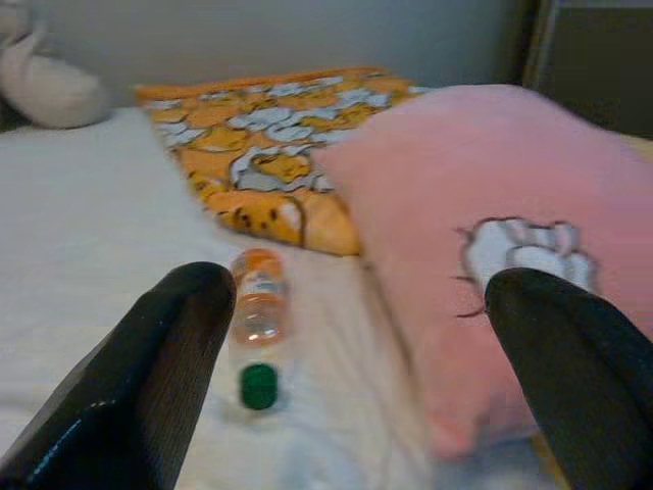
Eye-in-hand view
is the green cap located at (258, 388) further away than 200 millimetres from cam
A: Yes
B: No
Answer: A
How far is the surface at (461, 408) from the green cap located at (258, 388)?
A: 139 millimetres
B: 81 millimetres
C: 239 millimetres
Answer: A
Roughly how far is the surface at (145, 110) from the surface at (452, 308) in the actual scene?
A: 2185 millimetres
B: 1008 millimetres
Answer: B
